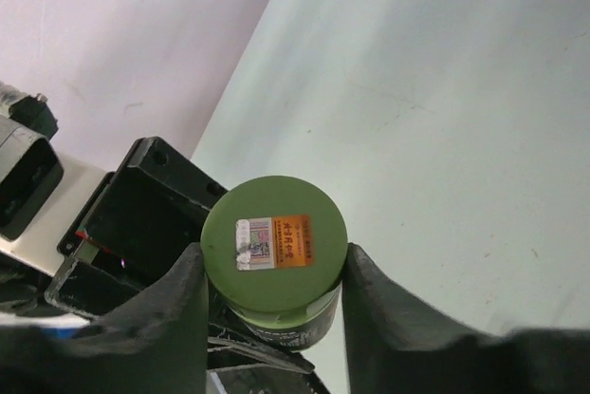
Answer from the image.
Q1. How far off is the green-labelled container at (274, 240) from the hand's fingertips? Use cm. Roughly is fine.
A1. Distance is 3 cm.

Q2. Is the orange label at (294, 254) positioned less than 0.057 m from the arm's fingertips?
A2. yes

